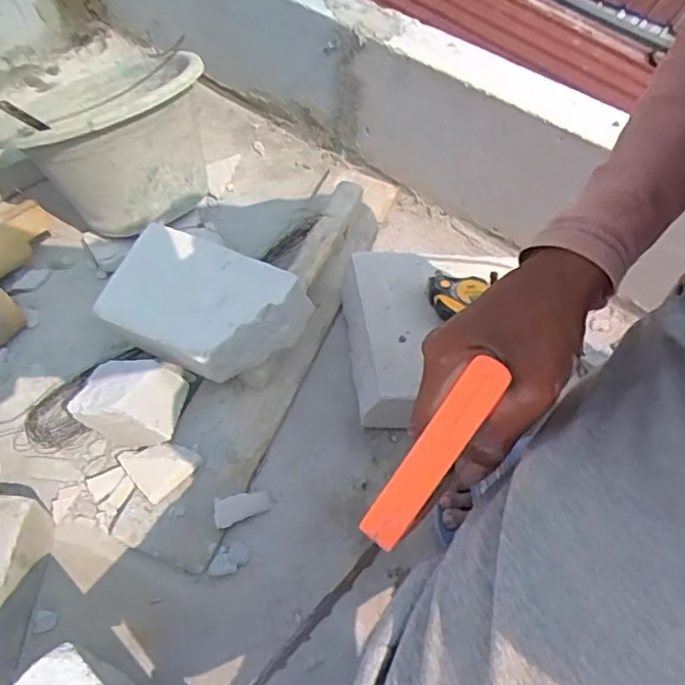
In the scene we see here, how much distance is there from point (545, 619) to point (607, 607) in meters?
0.025

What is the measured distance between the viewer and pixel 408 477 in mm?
327

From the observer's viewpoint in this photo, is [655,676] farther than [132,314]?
No

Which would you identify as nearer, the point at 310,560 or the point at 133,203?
the point at 310,560

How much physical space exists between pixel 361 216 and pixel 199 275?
277 mm

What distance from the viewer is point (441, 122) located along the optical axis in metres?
0.755

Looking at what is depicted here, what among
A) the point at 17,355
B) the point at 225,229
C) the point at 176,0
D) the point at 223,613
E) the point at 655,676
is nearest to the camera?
the point at 655,676

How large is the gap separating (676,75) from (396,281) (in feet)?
1.300

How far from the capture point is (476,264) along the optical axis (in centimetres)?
71.3

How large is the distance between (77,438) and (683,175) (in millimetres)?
590

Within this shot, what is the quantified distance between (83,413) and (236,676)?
28.4 cm

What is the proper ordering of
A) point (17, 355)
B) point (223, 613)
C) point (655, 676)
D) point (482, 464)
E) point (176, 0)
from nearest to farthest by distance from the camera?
1. point (655, 676)
2. point (482, 464)
3. point (223, 613)
4. point (17, 355)
5. point (176, 0)

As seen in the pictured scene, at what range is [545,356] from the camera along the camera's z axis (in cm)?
31.2

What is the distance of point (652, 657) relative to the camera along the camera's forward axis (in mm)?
233

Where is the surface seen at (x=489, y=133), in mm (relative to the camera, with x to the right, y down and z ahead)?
(183, -261, 751)

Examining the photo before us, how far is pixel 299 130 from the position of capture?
957 millimetres

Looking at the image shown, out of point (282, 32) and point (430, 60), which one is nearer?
point (430, 60)

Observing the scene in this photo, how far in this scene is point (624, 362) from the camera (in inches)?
14.53

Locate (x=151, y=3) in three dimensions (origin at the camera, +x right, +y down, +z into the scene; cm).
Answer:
(-31.8, -56.5, 100.5)

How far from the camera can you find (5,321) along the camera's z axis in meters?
0.693

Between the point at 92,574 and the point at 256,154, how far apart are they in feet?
2.059

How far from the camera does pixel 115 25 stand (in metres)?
1.086

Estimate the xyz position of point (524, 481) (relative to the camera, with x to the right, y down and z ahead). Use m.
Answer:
(0.087, 0.066, 0.288)
